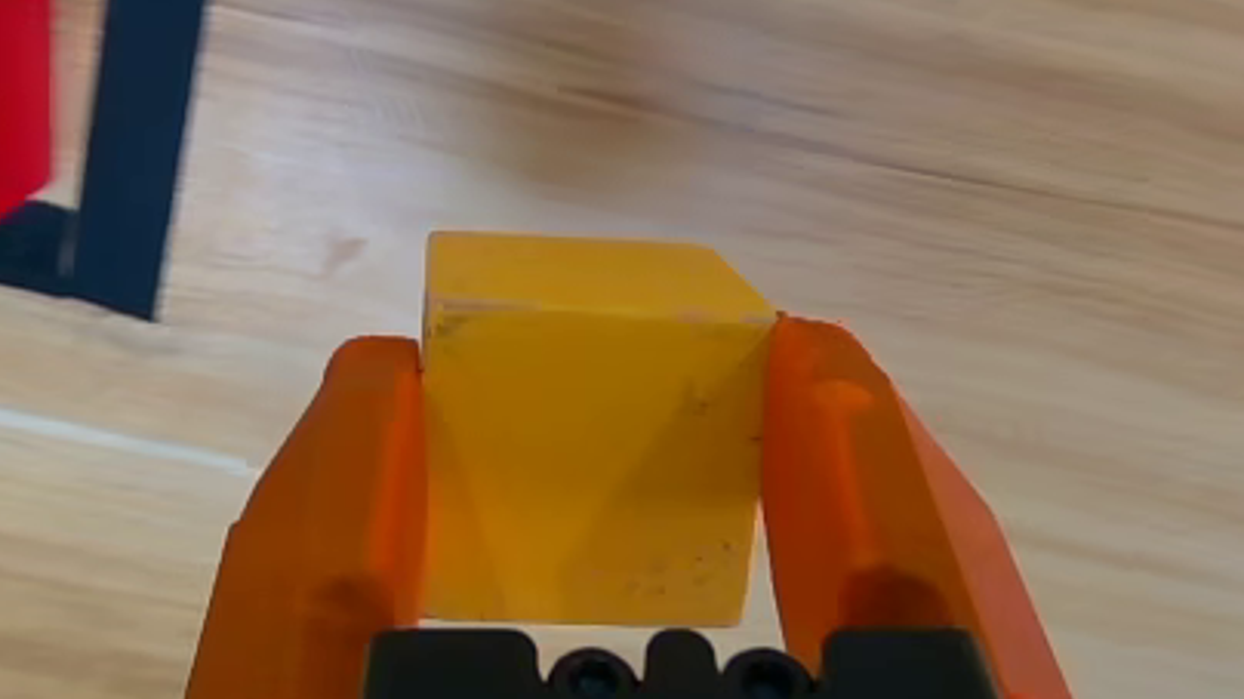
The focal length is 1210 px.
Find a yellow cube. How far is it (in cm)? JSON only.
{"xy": [592, 364], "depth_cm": 13.8}
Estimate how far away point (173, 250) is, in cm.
24.8
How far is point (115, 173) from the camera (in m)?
0.242
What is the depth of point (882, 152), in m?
0.244
